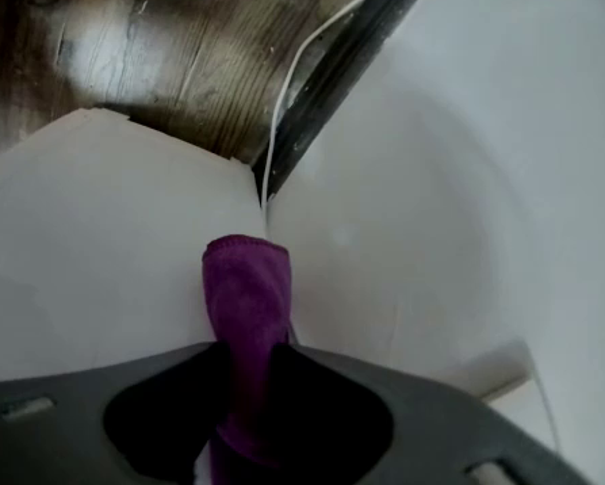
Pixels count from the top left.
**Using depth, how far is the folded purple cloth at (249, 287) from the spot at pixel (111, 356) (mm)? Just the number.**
85

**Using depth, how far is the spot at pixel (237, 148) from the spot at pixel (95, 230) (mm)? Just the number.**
247

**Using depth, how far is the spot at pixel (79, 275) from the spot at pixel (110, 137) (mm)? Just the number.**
185

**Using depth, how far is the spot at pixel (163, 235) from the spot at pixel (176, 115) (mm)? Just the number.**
209

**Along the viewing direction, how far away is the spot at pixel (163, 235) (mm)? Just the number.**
136

